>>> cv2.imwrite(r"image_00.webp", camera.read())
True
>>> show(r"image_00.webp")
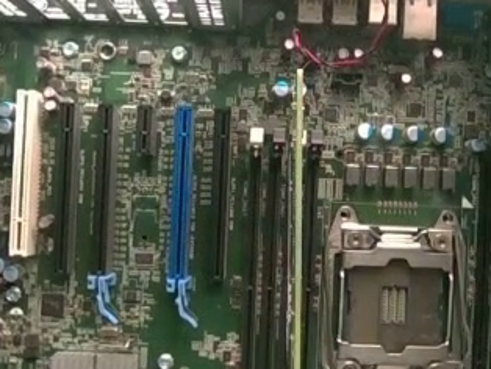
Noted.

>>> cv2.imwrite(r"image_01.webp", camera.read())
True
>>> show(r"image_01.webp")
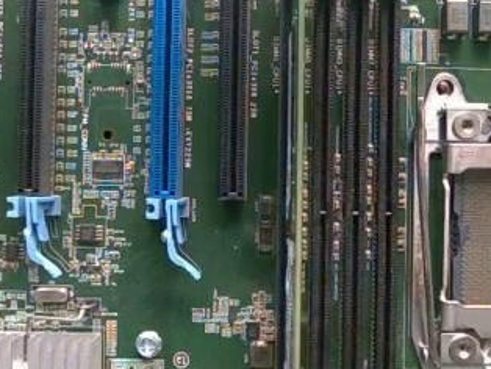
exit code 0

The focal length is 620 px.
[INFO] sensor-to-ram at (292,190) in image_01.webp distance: 18 cm
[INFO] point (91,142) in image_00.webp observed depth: 33 cm
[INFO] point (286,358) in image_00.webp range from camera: 33 cm
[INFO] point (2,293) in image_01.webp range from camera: 20 cm
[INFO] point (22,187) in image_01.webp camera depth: 19 cm
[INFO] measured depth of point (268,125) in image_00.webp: 33 cm
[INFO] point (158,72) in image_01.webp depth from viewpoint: 19 cm
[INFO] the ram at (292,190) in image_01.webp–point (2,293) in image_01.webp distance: 10 cm
